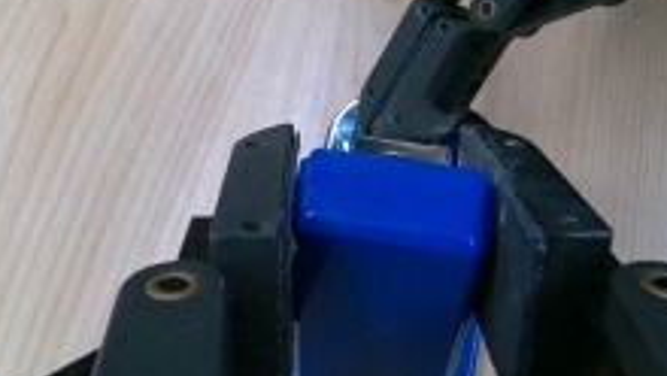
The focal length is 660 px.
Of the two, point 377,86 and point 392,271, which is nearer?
point 392,271

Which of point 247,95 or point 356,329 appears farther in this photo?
point 247,95

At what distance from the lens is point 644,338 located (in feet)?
0.211

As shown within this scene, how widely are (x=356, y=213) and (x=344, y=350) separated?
0.98 inches

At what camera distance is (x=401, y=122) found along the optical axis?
176 mm

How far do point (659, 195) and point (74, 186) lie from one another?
0.197 meters

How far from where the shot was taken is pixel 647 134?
0.718ft

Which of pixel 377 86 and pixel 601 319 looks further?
pixel 377 86

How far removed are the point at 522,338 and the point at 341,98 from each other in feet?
0.548

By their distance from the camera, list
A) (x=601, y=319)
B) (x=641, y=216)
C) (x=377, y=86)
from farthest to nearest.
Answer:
(x=641, y=216) > (x=377, y=86) > (x=601, y=319)

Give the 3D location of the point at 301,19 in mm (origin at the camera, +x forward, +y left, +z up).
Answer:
(251, 12, 65)

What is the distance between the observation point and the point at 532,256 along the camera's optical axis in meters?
0.074

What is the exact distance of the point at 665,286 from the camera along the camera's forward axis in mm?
73

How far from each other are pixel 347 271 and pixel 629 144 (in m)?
0.165

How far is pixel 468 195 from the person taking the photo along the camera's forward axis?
0.278 ft

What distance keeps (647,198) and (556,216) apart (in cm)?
15.2

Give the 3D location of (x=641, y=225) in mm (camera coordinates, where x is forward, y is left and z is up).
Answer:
(207, -95, -12)

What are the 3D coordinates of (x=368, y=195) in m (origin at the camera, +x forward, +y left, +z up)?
(0.084, -0.004, -0.001)

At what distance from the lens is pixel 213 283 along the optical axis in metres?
0.072

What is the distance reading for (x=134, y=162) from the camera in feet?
0.768

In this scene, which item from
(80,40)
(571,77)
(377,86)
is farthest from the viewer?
(80,40)

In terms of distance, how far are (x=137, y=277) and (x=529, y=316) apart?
45 millimetres

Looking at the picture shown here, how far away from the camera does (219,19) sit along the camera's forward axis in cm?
25.5
